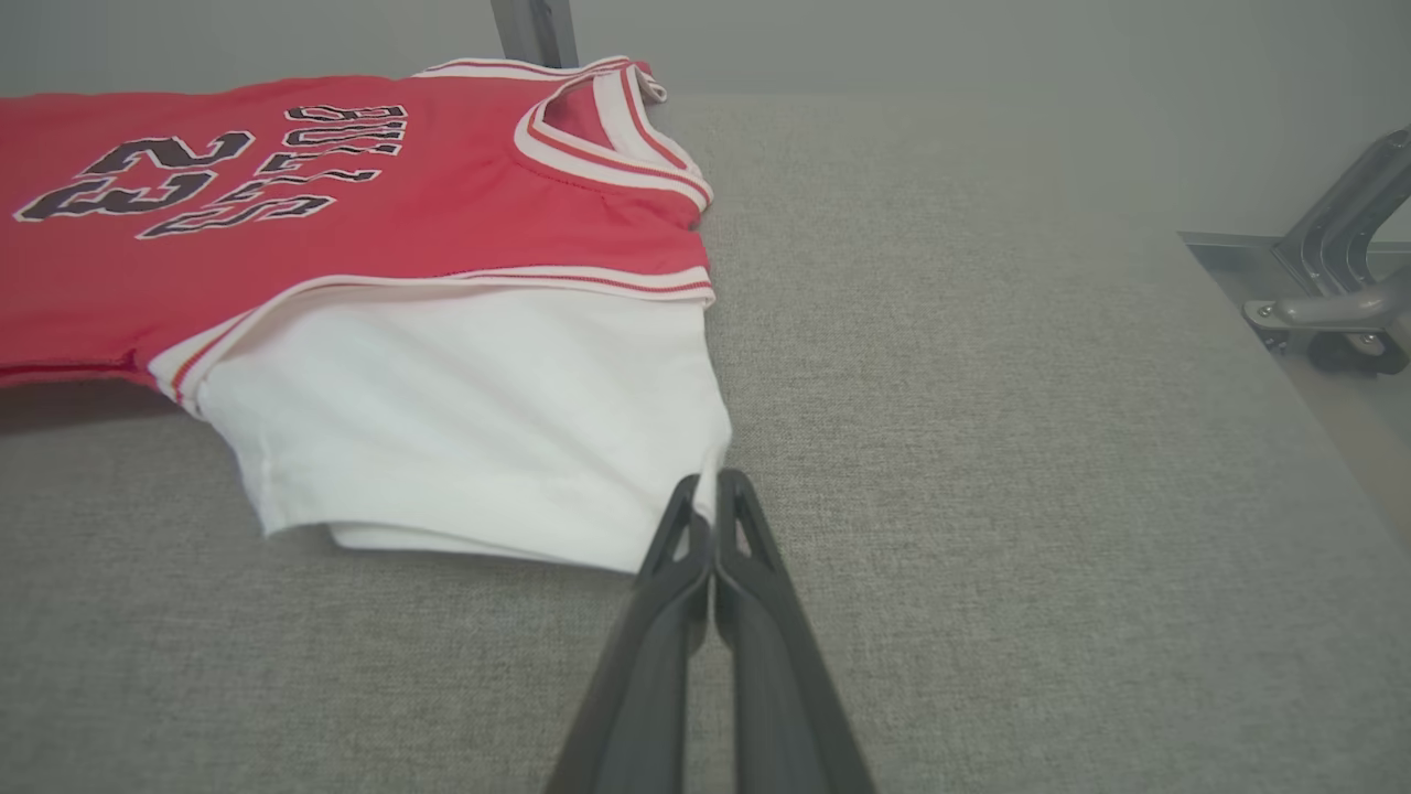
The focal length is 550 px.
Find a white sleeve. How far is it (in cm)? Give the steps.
Location: (497, 430)
Edge pixels: (195, 394), (729, 443)
Apparent size = sqrt((729 - 195)^2 + (443 - 394)^2) = 536 px
True size: about 12.9 cm
Depth = focal length * true size / apparent size = 550 * 12.9 / 536 = 13.2 cm
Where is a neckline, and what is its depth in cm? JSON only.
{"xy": [618, 122], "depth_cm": 23.9}
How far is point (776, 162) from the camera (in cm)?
25.8
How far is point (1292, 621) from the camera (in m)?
0.143
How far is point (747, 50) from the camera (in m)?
0.533
